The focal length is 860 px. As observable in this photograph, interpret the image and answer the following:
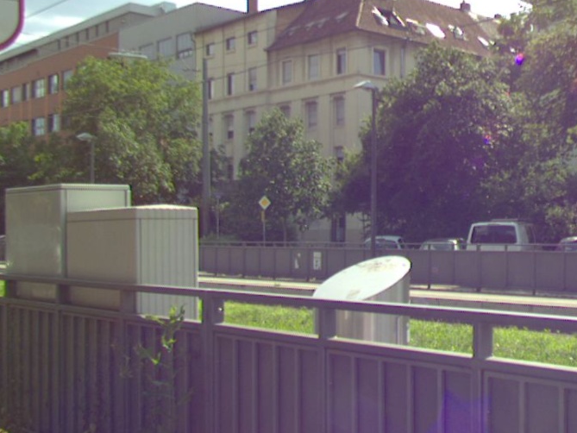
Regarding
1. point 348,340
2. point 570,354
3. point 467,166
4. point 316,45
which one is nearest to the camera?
point 570,354

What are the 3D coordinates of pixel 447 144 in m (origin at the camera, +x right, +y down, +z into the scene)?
(6.26, -2.77, 33.46)

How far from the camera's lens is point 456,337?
11783mm

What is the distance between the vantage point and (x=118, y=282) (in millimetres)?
4134

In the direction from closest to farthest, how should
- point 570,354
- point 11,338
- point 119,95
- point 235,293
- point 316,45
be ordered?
1. point 235,293
2. point 11,338
3. point 570,354
4. point 119,95
5. point 316,45

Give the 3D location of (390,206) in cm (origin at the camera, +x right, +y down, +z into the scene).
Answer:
(428, -40, 3578)

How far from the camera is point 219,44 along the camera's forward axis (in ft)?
239

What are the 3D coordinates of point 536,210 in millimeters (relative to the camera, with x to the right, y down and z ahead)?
(9287, -204, 31290)

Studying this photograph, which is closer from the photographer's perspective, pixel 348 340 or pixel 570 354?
pixel 570 354

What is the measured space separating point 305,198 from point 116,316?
31.5m

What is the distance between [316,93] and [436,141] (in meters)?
28.8

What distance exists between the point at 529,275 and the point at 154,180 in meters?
36.7

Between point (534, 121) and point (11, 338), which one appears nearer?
point (11, 338)

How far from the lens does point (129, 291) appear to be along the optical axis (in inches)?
158

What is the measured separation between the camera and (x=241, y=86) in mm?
70072

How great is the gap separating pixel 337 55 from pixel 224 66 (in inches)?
543

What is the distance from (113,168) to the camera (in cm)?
4789

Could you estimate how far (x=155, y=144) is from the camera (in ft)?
186

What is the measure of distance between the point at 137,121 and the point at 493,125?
90.6 feet

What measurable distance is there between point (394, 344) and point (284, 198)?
86.9 ft

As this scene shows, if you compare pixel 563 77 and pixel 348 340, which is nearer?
pixel 348 340

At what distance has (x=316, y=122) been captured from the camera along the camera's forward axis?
207 feet

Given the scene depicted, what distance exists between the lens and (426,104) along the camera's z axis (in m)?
34.1
